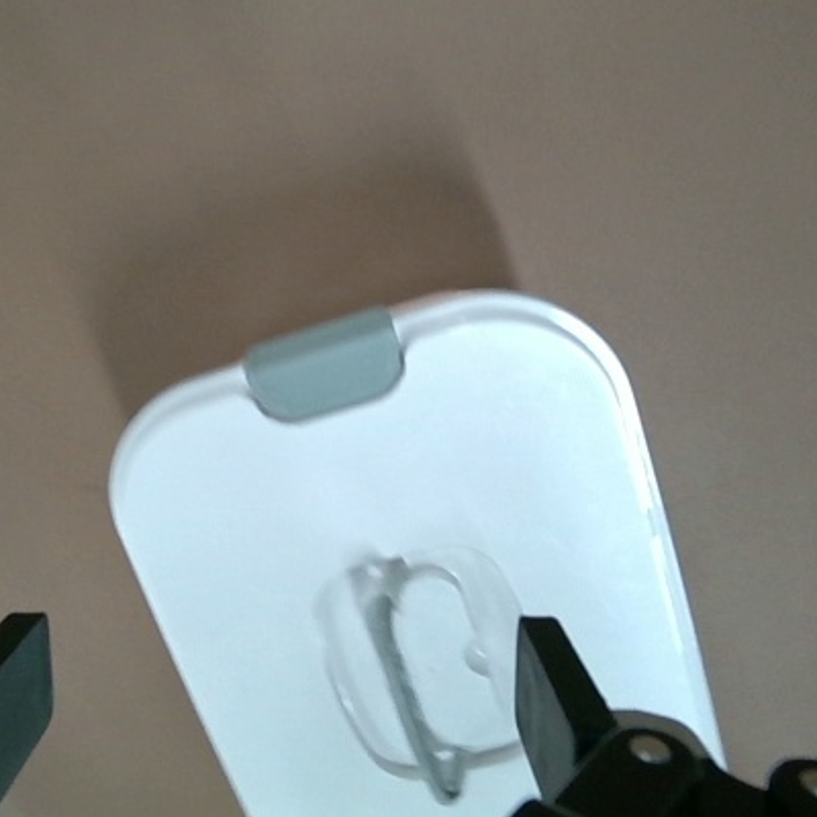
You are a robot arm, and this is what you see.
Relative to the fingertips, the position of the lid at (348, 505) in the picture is higher.
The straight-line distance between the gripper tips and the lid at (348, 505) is 18.6 cm.
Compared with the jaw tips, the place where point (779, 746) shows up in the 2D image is lower.
